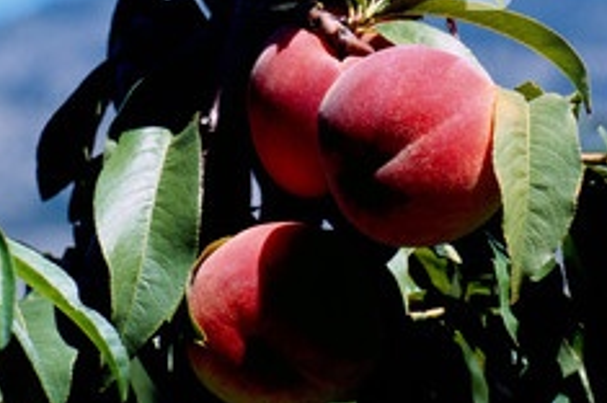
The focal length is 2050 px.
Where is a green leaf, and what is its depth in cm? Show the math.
Pixel: (148, 226)
Edge pixels: (138, 350), (158, 127)
Size in the image = √((158 - 138)² + (350 - 127)²) = 224 px
Actual size ≈ 7.4 cm
Depth = focal length × actual size / size in the image = 2050 × 7.4 / 224 = 67.7 cm
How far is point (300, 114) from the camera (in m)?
0.694
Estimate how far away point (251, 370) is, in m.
0.690
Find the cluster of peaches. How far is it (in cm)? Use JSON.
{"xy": [368, 114], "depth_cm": 67.0}
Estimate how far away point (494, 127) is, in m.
0.672
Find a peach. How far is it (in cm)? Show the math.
Pixel: (288, 319)
Edge pixels: (187, 350), (393, 288)
Size in the image = √((393 - 187)² + (350 - 288)²) = 215 px
Actual size ≈ 7.3 cm
Depth = focal length × actual size / size in the image = 2050 × 7.3 / 215 = 69.6 cm
